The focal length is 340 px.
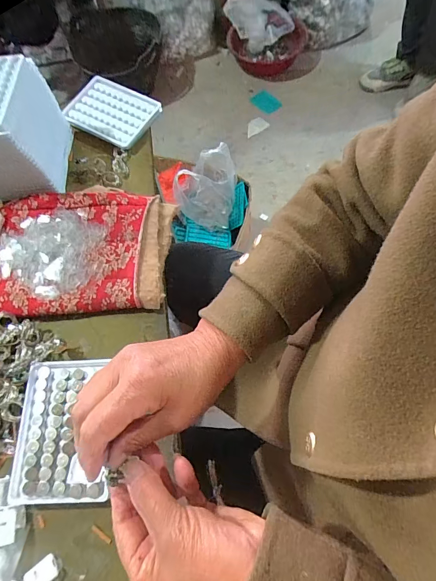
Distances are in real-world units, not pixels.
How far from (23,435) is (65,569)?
0.409ft

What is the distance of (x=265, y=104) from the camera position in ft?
5.103

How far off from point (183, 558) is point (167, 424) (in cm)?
7.8

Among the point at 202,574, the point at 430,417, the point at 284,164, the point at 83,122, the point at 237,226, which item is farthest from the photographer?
the point at 284,164

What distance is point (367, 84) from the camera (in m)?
1.432

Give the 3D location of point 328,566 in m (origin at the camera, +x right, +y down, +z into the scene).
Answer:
(0.067, 0.169, 0.207)

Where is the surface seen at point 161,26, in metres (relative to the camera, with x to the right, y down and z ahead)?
(-0.232, -1.077, 1.383)

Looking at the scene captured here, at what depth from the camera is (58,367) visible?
0.356 metres

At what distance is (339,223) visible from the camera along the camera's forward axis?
29.7 cm

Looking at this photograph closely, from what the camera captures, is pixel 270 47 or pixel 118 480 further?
pixel 270 47

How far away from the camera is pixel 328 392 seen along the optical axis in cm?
20.8

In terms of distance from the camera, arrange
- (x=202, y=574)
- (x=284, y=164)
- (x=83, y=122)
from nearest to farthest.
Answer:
(x=202, y=574) → (x=83, y=122) → (x=284, y=164)

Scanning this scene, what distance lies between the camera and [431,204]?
170 mm

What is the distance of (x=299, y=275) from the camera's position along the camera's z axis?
282 mm

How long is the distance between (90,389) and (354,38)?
75.23 inches

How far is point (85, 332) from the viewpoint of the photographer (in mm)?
392

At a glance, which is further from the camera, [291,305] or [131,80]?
[131,80]

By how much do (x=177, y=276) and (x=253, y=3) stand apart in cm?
149.4

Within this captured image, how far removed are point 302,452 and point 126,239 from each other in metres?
0.304

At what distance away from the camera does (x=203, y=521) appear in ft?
0.713

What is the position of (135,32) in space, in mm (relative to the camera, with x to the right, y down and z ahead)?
(-359, -1126, 1479)

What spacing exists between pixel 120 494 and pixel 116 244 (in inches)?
10.68

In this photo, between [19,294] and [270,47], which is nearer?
[19,294]
